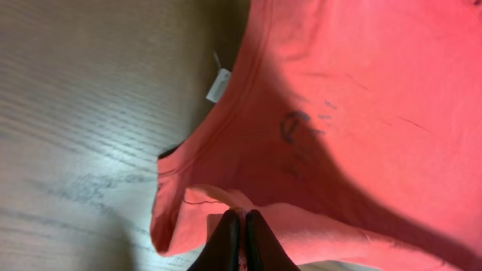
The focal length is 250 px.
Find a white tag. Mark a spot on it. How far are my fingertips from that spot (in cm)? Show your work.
Where the fingertips would meet: at (240, 222), depth ≈ 9.5 cm
White tag: at (216, 91), depth ≈ 23.4 cm
Ahead = object depth - fingertip depth = 23.4 - 9.5 = 13.9 cm
Right of the fingertips ≈ -2.4 cm
Down from the fingertips ≈ -7.6 cm
Total distance = sqrt(ahead^2 + right^2 + down^2) = sqrt(13.9^2 + (-2.4)^2 + (-7.6)^2) = 16.0 cm
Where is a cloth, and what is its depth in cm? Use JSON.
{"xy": [334, 144], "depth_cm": 28.6}
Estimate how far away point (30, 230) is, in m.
0.222
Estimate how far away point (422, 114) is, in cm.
31.1
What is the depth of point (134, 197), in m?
0.240
